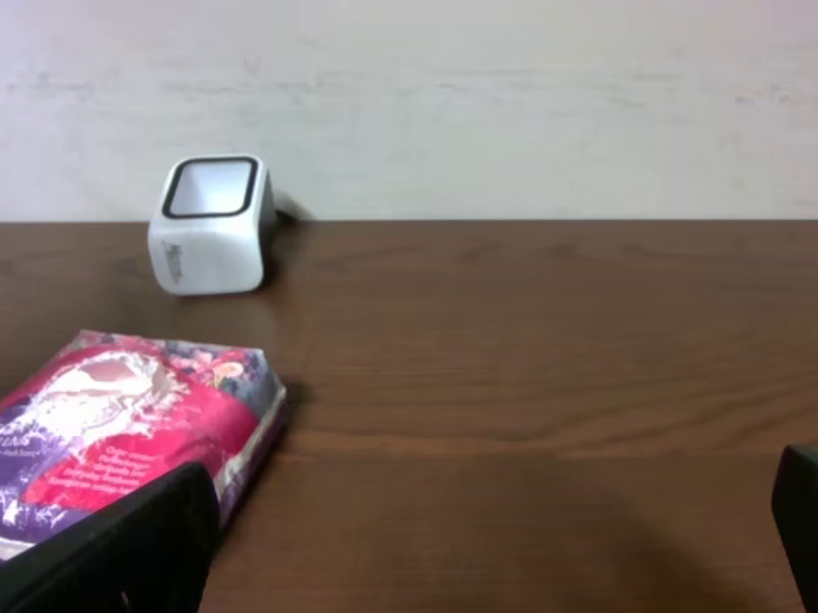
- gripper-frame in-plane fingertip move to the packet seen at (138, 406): 16.4cm left / 8.1cm down.
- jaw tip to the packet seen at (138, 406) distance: 23.2cm.
